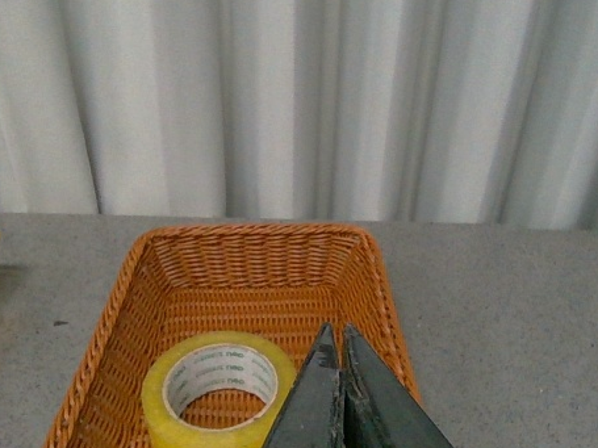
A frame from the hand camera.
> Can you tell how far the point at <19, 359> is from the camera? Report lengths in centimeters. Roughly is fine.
approximately 47 centimeters
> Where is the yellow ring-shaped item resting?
Inside the orange-brown basket
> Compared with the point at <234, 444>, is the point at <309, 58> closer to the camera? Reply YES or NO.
NO
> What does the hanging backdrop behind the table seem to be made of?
Pale, draped fabric
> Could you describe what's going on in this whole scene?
An orange-brown basket sits on a speckled grey surface with a thick yellow ring, like a roll of tape, inside it. Dark gripper fingers reach in from the bottom of the view. A pale grey curtain hangs across the background.
